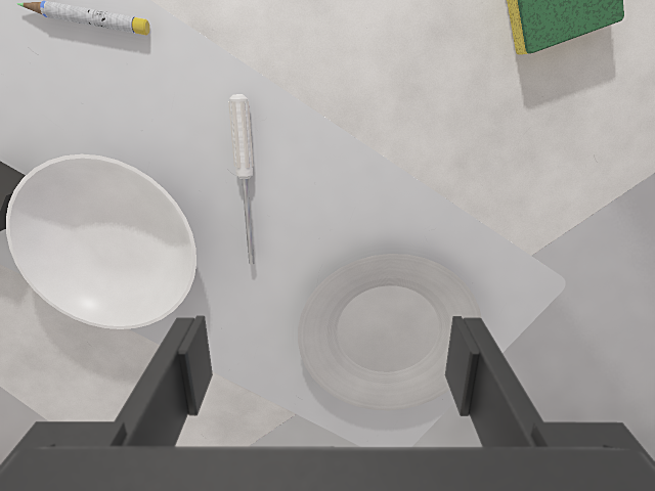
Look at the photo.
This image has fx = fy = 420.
camera depth of the pen located at [89, 16] (millimetres) = 306
Euclidean distance the pen located at [89, 16] to the screwdriver located at [243, 157] (millimetres) = 145
depth to the screwdriver located at [243, 157] (millimetres) = 338
depth reading for the bowl located at [100, 241] (millimetres) = 378
